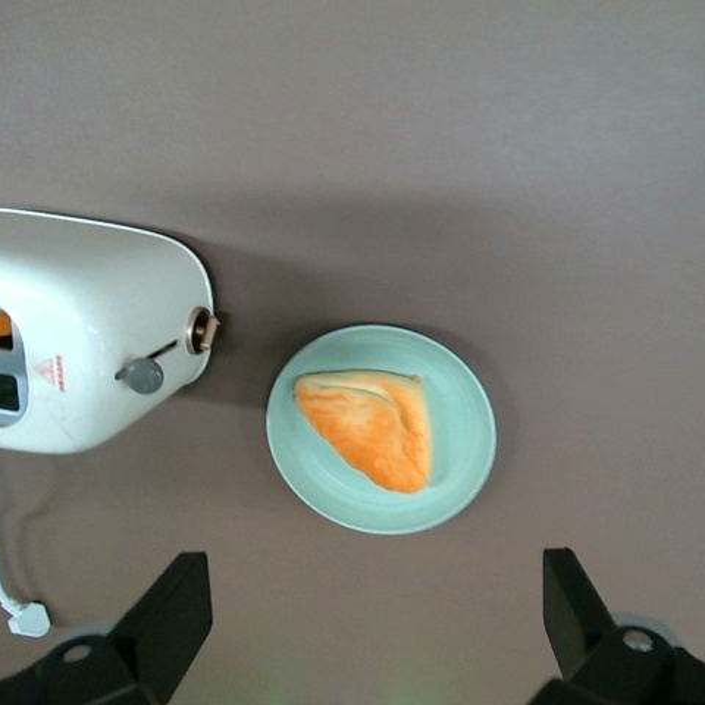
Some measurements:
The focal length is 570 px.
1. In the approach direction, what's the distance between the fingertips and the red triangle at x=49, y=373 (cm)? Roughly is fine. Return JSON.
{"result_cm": 19}
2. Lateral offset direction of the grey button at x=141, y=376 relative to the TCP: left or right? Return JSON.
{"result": "left"}
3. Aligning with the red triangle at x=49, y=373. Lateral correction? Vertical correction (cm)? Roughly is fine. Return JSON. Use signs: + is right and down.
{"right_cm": -22, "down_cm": -2}
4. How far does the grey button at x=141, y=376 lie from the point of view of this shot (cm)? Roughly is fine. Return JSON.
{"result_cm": 36}
